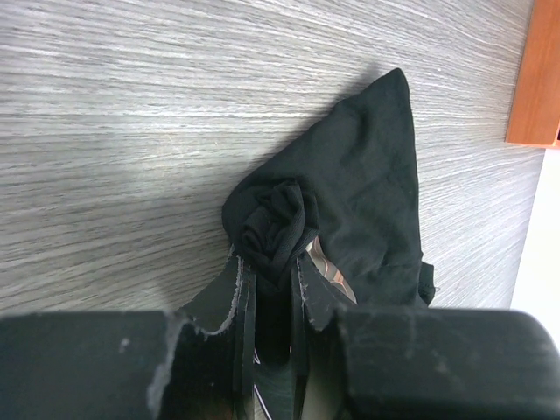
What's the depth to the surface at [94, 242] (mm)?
123

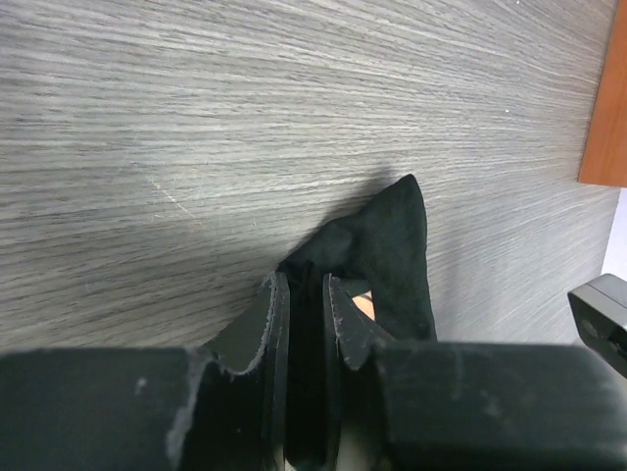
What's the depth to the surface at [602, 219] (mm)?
508

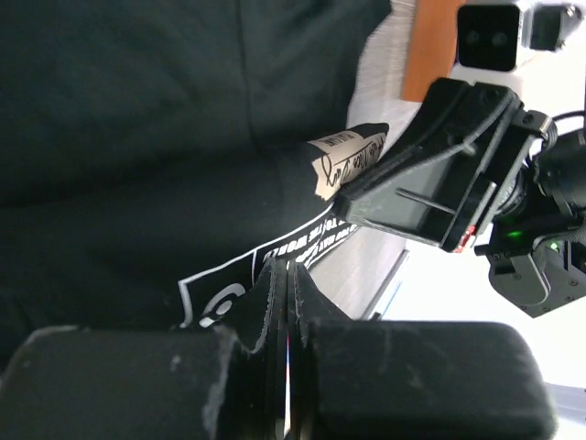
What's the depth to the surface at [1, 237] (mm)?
87

